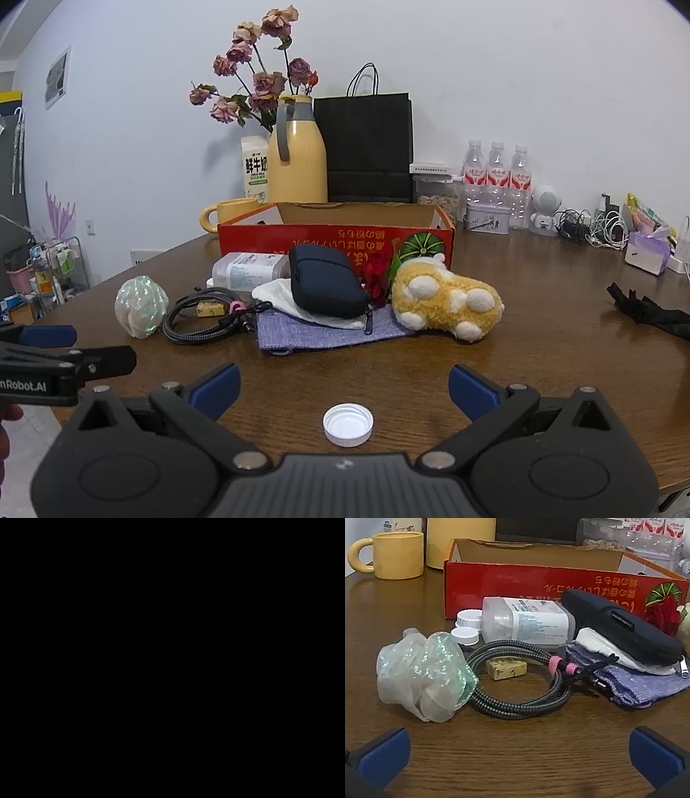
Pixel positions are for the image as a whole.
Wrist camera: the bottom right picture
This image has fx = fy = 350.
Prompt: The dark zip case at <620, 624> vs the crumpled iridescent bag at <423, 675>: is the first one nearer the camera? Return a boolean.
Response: false

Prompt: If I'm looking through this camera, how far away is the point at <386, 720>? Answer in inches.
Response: Roughly 9.1 inches from the viewpoint.

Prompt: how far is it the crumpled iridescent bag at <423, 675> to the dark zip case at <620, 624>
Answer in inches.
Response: ~7.1 inches

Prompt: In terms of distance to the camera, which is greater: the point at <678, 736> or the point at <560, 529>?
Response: That's the point at <560, 529>.

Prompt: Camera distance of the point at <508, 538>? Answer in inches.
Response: Estimated at 29.8 inches.

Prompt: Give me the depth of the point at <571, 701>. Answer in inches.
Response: Maybe 10.6 inches.

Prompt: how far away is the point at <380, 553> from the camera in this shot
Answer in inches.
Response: Maybe 21.6 inches.

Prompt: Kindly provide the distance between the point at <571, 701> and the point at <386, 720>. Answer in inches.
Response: ~5.5 inches

